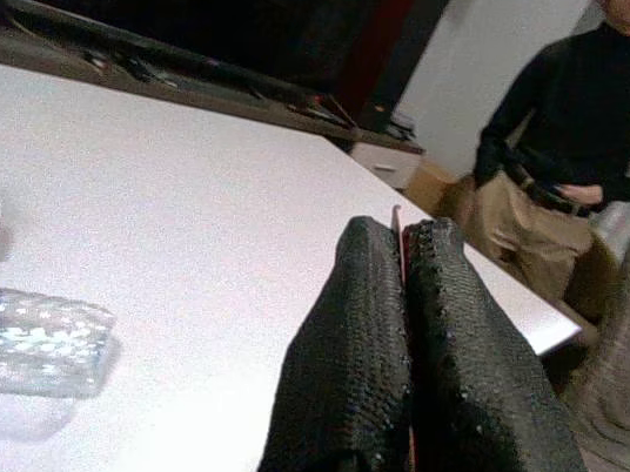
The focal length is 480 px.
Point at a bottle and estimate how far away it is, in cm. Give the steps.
Position in the image: (47, 343)
Edges: (36, 394), (51, 297)
Apparent size = √((51 - 36)² + (394 - 297)²) = 98 px
Actual size ≈ 5.0 cm
Depth = focal length × actual size / apparent size = 480 × 5.0 / 98 = 24.5 cm
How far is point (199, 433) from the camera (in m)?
0.272
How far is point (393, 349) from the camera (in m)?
0.061
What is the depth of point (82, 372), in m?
0.256
